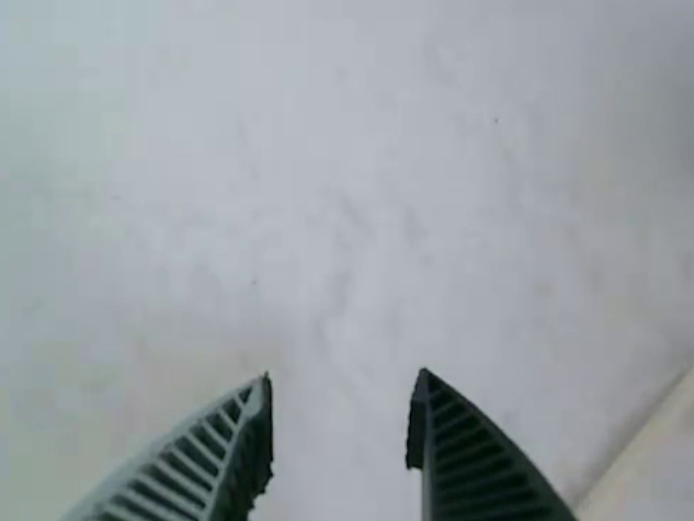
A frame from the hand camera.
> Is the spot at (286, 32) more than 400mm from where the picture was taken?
no
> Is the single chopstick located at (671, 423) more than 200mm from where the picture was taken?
no
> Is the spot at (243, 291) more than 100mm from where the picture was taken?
yes
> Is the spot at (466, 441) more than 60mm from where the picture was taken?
yes
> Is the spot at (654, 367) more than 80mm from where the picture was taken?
yes
